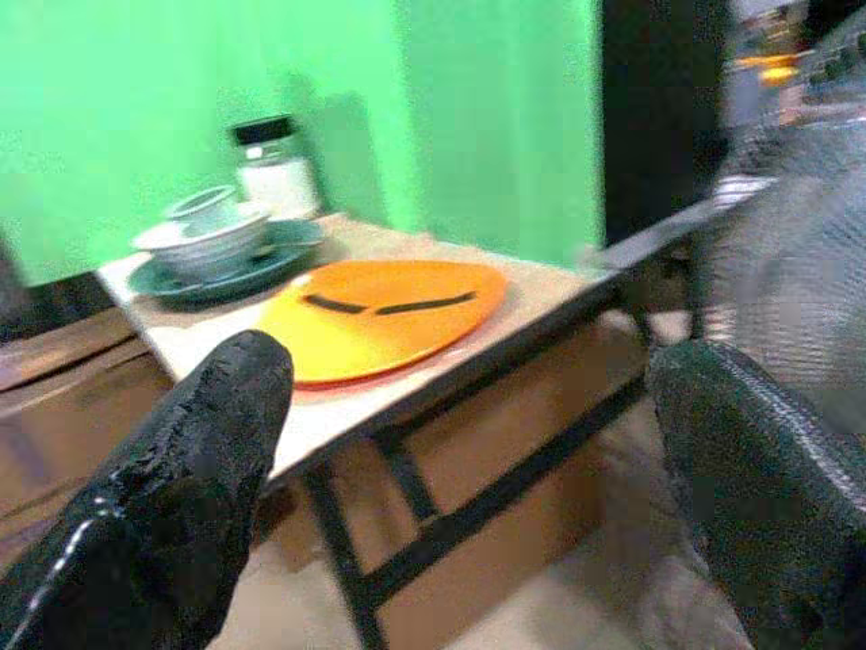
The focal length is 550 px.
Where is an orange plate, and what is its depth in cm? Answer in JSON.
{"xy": [349, 318], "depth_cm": 47.5}
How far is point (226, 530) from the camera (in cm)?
7.1
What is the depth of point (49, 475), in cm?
84.6
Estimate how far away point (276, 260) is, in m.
0.65
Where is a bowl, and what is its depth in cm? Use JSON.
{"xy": [214, 256], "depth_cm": 58.9}
